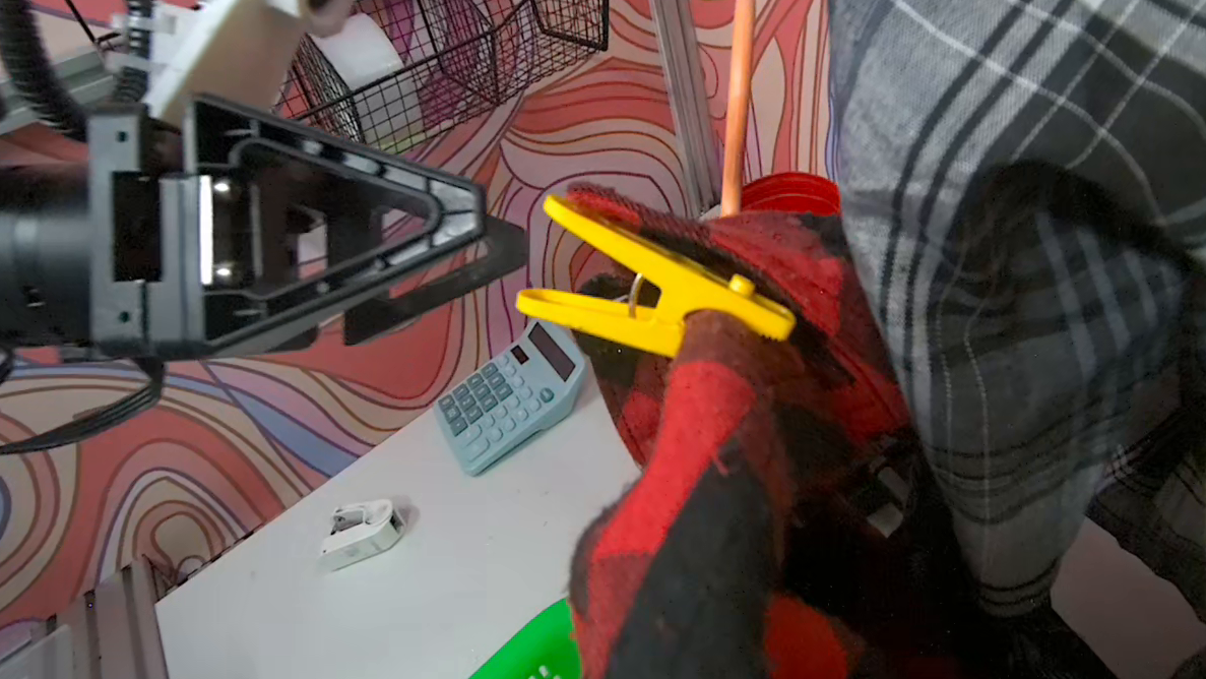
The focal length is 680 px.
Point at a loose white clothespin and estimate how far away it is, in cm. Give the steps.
Location: (361, 531)
Edges: (321, 546), (401, 514)
Size in pixels = √((401 − 321)² + (546 − 514)²) = 86 px
True size ≈ 6.8 cm
Distance = focal length × true size ÷ size in pixels = 680 × 6.8 ÷ 86 = 53.8 cm
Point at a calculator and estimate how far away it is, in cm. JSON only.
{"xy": [508, 393], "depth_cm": 66.7}
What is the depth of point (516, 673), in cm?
36.4
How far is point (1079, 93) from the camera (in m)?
0.104
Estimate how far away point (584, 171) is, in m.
0.838
